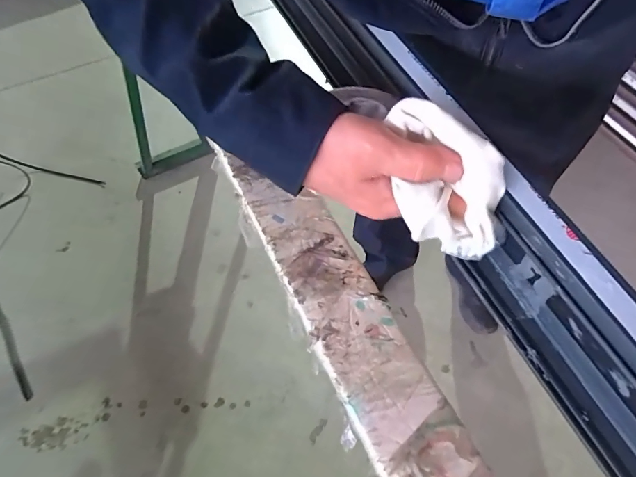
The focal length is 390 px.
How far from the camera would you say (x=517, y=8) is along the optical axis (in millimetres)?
248

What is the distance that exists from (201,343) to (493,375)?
0.796 metres

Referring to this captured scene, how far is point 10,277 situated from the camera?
4.266ft

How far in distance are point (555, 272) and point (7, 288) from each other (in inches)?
59.95

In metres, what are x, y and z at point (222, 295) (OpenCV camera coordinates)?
(-0.277, 0.168, 1.165)

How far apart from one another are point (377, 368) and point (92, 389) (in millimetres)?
1092

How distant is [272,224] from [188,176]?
1184mm

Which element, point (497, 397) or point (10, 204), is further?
point (10, 204)

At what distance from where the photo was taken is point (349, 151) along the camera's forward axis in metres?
0.245

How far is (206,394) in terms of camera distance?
1.053m

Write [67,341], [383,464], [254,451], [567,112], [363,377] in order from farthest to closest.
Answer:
[67,341] → [254,451] → [567,112] → [363,377] → [383,464]

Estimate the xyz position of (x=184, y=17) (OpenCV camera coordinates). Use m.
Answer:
(-0.086, -0.144, 0.261)

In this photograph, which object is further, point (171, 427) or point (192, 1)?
point (171, 427)

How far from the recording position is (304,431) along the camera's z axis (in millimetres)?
982

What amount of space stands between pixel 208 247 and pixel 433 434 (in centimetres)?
109.6

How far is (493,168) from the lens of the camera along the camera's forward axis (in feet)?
0.761

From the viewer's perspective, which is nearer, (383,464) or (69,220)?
(383,464)

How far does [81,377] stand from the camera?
1.125m

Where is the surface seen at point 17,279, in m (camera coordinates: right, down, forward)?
(-0.942, 0.129, 1.293)

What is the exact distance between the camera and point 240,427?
1005mm

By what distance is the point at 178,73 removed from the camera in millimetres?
273

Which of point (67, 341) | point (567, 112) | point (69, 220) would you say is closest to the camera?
point (567, 112)

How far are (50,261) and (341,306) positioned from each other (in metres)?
1.295
